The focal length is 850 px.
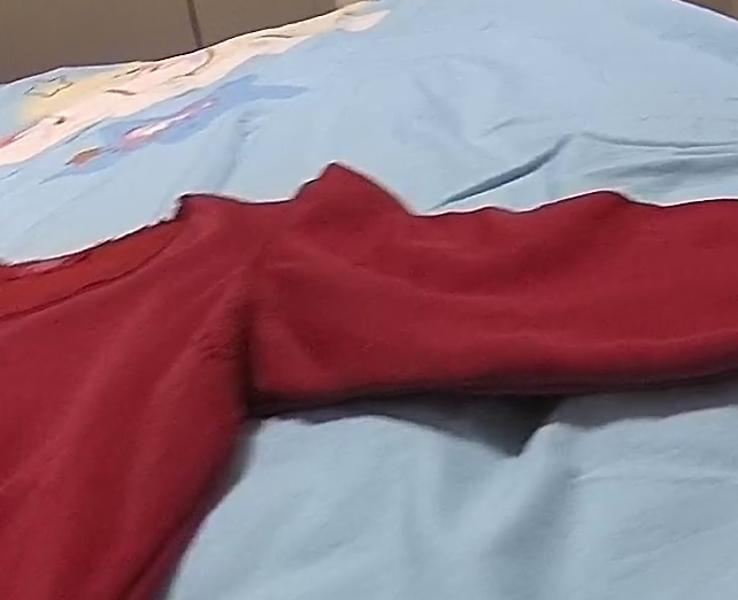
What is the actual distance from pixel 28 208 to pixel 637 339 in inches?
26.04

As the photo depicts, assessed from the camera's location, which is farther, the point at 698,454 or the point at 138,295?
the point at 138,295

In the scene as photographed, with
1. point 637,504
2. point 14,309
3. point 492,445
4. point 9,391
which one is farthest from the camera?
point 14,309

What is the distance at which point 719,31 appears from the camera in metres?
0.594

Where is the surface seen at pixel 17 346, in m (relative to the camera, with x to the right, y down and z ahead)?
(-0.164, 0.016, 0.374)

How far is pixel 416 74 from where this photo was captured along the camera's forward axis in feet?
2.394

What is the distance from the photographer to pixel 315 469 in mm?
270

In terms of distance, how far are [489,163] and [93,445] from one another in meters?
0.288

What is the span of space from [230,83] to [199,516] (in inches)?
33.53

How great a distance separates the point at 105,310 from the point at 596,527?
250mm

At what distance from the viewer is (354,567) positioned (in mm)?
226

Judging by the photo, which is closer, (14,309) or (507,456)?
(507,456)

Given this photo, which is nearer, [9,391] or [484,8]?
[9,391]

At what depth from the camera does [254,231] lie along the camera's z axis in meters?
0.421

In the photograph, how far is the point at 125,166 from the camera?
0.756 m

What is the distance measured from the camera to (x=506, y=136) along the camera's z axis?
0.516 metres

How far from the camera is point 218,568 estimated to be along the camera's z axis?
0.790 feet

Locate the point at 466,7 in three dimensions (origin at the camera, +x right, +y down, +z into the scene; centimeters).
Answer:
(10.8, -37.1, 103.3)

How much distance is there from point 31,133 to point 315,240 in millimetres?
1119

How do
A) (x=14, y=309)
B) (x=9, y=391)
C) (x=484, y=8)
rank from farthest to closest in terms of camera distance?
1. (x=484, y=8)
2. (x=14, y=309)
3. (x=9, y=391)

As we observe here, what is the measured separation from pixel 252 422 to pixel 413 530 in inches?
3.51

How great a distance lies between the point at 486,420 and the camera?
0.877ft

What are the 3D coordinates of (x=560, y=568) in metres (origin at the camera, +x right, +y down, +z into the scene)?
(0.047, 0.067, 0.202)
